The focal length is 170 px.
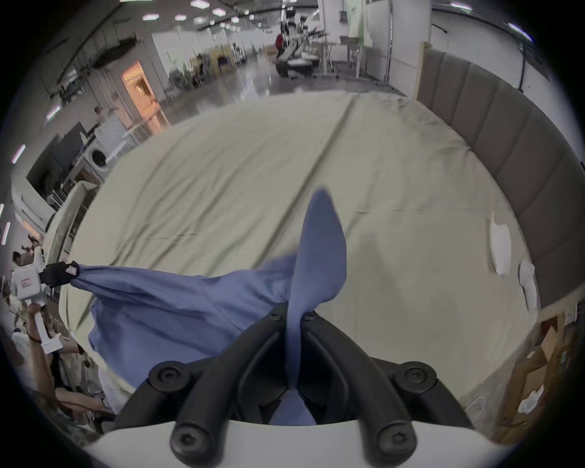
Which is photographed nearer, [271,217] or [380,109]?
[271,217]

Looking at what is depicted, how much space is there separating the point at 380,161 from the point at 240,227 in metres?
0.342

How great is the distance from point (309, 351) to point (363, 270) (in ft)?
0.644

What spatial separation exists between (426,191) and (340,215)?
0.219m

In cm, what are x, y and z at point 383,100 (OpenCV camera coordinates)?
(42.0, -62.1, 57.0)

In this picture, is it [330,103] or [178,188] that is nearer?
[178,188]

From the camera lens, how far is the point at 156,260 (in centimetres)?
28.8

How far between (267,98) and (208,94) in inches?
163.01

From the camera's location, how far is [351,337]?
20.1cm

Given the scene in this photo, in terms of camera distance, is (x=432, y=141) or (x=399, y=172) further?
(x=432, y=141)

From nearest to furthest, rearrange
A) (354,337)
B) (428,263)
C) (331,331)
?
(331,331)
(354,337)
(428,263)

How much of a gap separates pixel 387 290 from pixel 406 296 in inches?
1.34

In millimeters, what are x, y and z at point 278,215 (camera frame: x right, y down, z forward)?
(-25, -33, 303)

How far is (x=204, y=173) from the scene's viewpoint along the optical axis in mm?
400

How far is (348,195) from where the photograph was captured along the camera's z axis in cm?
31.1

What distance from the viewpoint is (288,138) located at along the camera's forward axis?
430mm

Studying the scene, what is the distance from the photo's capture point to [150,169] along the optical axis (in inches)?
19.30

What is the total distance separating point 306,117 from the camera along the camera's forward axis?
491 mm

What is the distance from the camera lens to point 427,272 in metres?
0.223

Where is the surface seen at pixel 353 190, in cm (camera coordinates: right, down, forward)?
(11.8, -8.4, 31.5)

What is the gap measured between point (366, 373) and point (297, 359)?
0.047m

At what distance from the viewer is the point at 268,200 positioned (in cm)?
32.5

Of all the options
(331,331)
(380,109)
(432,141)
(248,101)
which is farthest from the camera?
(248,101)
